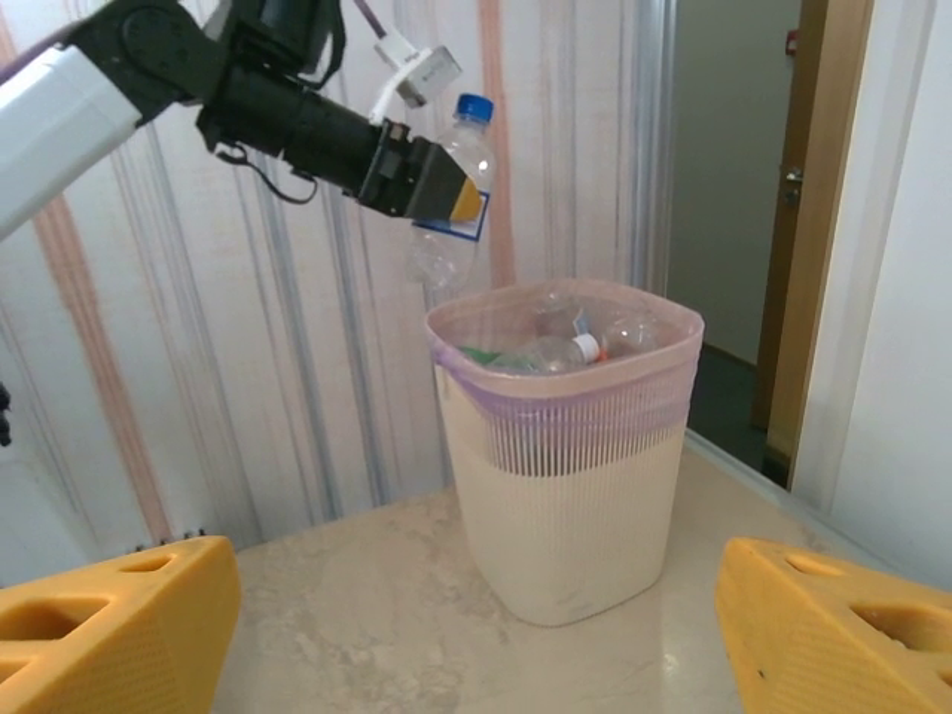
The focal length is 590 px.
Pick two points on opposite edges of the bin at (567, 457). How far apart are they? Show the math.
Physical size: about 37.3 cm
Edges: (557, 280), (609, 607)
Apparent size = sqrt((609 - 557)^2 + (607 - 280)^2) = 331 px
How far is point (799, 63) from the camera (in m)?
1.877
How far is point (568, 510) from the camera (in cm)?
53.3
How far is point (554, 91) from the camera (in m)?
0.788
